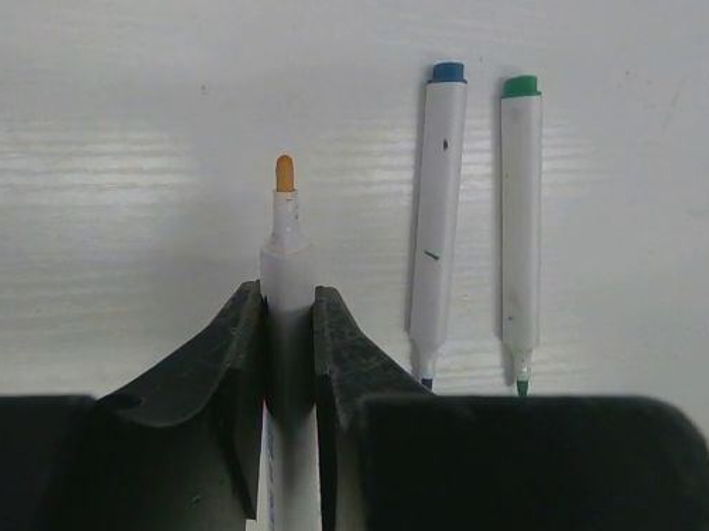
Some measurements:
Operator: whats the distance to the held pen located at (288, 260) from the gripper fingers
Report lengths in centimetres.
Robot: 2.9cm
